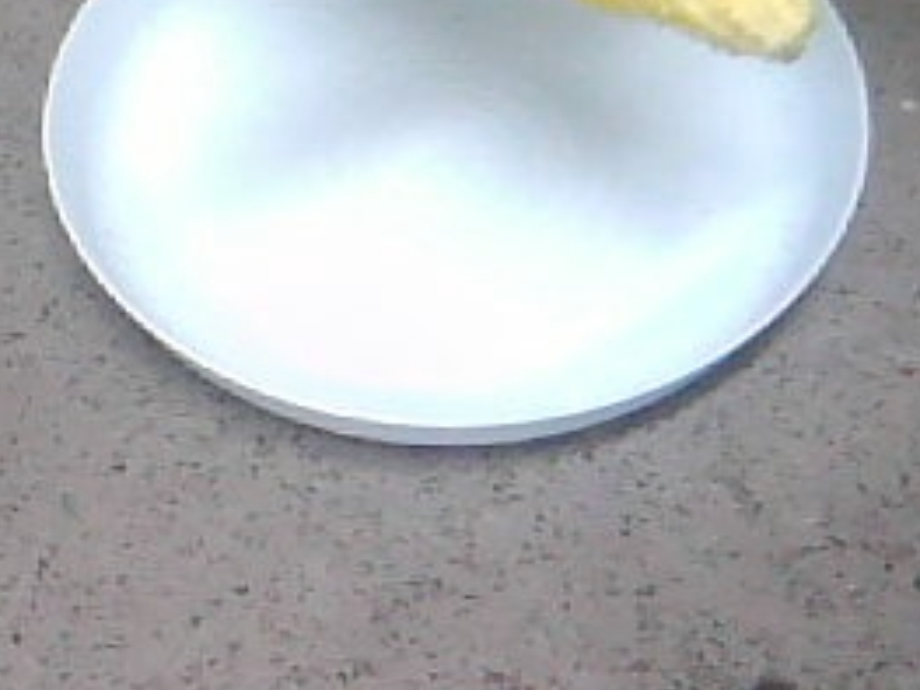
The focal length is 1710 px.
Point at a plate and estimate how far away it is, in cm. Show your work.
Position in the image: (428, 201)
Opposite edges: (56, 57), (807, 282)
Apparent size = √((807 - 56)² + (282 - 57)²) = 784 px
Physical size ≈ 17.5 cm
Distance = focal length · physical size / apparent size = 1710 · 17.5 / 784 = 38.2 cm
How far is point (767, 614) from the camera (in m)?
0.330
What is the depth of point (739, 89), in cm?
40.1
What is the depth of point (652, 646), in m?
0.328
